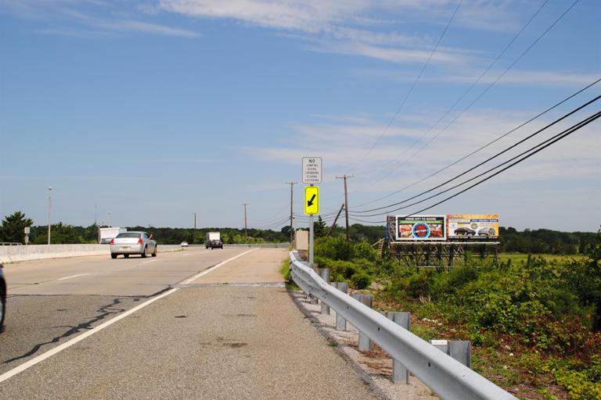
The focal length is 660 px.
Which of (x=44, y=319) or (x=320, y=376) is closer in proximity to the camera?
(x=320, y=376)

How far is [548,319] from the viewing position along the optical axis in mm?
11117

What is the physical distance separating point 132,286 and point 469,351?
15000 mm

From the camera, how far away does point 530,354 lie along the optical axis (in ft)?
31.9

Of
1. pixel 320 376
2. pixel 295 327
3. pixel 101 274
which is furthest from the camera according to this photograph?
pixel 101 274

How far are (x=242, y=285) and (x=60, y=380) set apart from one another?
40.8ft

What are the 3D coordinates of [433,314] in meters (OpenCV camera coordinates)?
(2.87, 2.47, 14.12)

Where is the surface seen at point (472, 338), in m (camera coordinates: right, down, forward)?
(2.74, 2.22, 10.47)

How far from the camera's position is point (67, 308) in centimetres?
1302

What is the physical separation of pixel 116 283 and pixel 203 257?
2196 centimetres

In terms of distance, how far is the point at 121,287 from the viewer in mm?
18016

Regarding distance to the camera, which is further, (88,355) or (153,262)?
(153,262)

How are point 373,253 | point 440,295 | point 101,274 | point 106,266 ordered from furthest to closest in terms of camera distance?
1. point 373,253
2. point 106,266
3. point 101,274
4. point 440,295

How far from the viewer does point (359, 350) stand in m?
8.84

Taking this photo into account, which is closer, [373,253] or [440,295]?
[440,295]

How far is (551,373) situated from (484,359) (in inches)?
41.5

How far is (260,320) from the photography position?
38.5 feet

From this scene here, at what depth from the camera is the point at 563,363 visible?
8.82 m

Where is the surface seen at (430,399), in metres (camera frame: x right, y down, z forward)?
(1.23, 1.89, 6.18)

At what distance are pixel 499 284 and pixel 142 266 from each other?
19.7 metres

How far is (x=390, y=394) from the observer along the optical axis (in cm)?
638

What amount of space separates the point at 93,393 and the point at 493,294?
835cm

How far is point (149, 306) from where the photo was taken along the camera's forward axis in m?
13.6
